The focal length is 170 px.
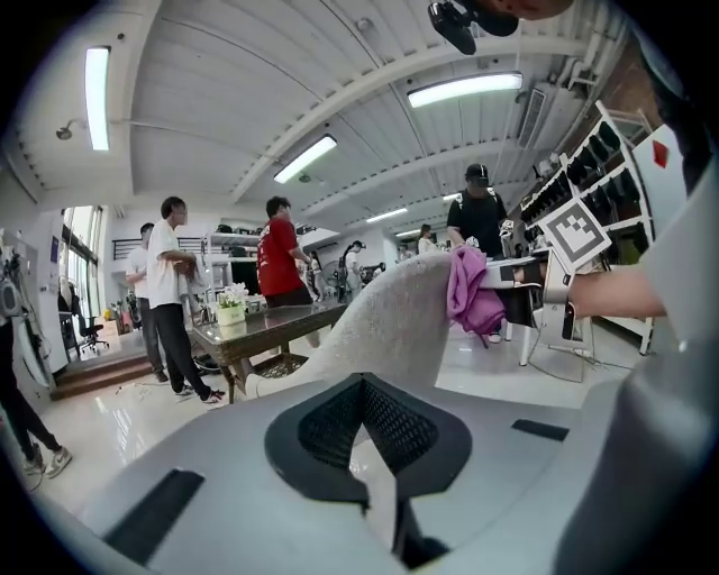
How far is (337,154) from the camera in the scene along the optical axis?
2.38 meters

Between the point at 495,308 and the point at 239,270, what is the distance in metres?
2.53

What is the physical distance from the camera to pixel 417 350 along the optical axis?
201 mm

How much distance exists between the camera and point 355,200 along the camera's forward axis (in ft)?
13.73

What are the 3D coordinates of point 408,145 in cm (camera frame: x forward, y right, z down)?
(228.1, 82.4, -242.0)

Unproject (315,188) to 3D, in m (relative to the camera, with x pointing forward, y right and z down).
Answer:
(3.324, -0.954, -2.222)

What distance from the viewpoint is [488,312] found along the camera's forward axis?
207 millimetres

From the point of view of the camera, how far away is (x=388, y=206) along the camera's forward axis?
4780 mm

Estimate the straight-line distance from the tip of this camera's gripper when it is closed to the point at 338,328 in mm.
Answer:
69

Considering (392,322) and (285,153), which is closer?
(392,322)

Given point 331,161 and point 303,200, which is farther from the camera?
point 303,200

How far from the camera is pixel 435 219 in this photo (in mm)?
5372

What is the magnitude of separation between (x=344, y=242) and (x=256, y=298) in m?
3.90

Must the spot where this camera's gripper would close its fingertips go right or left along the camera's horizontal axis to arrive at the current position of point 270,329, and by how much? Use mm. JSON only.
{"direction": "left", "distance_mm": 294}

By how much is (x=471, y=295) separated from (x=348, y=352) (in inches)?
7.24

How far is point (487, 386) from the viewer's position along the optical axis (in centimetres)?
86.5

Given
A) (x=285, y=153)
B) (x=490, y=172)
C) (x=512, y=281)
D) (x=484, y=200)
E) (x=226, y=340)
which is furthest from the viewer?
(x=490, y=172)

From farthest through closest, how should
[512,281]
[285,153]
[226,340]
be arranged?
[285,153]
[226,340]
[512,281]

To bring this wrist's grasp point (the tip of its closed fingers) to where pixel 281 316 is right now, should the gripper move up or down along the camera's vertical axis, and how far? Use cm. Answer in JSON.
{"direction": "down", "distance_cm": 6.8}

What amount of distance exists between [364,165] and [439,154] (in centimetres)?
142.2

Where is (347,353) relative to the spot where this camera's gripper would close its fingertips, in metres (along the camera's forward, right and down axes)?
(0.062, -0.020, 0.013)

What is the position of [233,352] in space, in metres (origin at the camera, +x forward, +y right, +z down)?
(0.397, -0.351, 0.174)

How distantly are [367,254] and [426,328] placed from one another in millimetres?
5532

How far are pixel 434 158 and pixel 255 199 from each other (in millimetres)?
3781

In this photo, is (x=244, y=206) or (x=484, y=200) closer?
(x=484, y=200)

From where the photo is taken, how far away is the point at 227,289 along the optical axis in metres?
0.68

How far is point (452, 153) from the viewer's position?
2.35 metres
